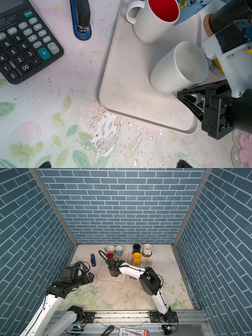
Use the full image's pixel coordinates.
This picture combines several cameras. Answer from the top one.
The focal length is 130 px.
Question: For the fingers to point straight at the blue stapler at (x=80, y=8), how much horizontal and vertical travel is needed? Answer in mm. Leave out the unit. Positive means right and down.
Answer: [-63, -115]

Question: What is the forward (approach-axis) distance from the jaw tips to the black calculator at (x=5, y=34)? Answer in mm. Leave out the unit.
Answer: 204

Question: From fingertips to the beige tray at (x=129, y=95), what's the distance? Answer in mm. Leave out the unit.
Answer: 221

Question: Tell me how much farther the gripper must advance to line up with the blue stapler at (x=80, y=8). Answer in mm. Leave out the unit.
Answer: 238

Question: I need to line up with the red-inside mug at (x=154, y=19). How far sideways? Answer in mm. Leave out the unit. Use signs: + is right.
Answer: 93

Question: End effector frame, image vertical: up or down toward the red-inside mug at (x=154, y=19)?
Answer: up

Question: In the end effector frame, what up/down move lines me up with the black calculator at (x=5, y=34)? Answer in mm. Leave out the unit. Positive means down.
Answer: -73

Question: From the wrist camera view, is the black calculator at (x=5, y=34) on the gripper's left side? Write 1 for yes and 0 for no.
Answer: 1

